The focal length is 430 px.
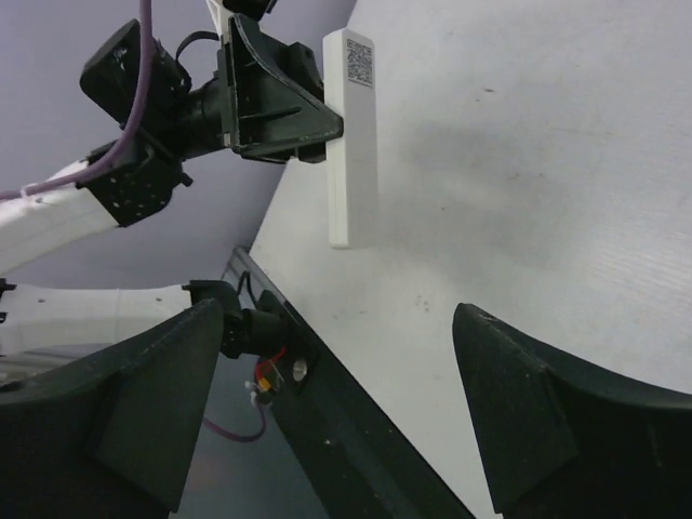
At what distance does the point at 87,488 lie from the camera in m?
0.072

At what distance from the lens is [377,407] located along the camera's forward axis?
444 millimetres

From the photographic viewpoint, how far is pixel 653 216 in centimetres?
28.9

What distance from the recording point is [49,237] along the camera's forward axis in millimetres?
394

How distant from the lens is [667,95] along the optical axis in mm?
302

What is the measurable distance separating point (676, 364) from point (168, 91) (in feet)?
1.360

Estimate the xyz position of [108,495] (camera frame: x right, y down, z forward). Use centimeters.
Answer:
(-4.4, 4.4, 7.9)

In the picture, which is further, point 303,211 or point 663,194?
point 303,211

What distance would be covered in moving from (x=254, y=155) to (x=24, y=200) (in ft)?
0.772

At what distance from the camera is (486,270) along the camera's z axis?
0.384 m

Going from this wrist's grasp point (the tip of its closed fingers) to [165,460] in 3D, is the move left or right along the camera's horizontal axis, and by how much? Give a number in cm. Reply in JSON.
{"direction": "left", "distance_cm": 4.1}

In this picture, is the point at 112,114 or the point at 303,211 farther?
the point at 303,211

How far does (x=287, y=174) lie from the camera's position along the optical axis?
30.40 inches

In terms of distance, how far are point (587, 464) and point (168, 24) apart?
2.581 feet

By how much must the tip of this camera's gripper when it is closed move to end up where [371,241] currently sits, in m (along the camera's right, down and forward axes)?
(0.023, -0.030, 0.157)

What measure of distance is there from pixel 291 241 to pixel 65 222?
0.349 m

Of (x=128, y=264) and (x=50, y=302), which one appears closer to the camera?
(x=50, y=302)

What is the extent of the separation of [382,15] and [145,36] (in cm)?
45.6

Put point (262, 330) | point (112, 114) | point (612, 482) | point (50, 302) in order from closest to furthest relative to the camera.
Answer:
point (612, 482)
point (112, 114)
point (50, 302)
point (262, 330)

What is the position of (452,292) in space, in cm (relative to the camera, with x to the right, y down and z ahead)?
(10.4, 3.3, 40.8)

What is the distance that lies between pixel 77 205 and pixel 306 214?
0.346 m

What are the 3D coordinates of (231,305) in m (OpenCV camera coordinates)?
(-0.143, 0.061, 0.545)

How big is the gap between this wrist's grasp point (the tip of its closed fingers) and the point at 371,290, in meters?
0.357

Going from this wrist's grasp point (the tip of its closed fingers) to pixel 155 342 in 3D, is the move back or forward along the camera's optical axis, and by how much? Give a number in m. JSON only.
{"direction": "back", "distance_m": 0.047}

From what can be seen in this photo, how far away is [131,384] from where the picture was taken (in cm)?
8.6

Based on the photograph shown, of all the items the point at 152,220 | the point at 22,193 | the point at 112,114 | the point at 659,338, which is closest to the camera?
the point at 659,338

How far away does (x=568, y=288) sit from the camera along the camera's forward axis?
32.2 centimetres
